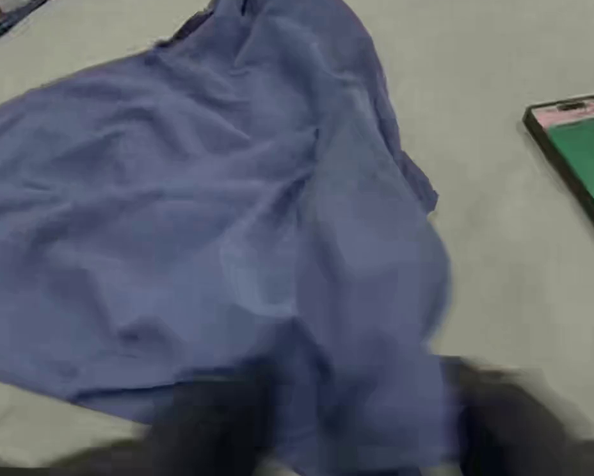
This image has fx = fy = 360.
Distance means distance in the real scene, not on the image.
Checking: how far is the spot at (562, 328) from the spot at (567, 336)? The spot at (562, 328) and the spot at (567, 336) are 4 millimeters apart.
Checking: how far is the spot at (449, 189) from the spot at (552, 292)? The spot at (449, 189) and the spot at (552, 292) are 77 millimeters apart.
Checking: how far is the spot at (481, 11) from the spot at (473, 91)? The spot at (481, 11) and the spot at (473, 91) are 144 millimeters apart.
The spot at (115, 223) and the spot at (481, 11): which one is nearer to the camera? Comparing the spot at (115, 223) with the spot at (481, 11), the nearer to the camera is the spot at (115, 223).
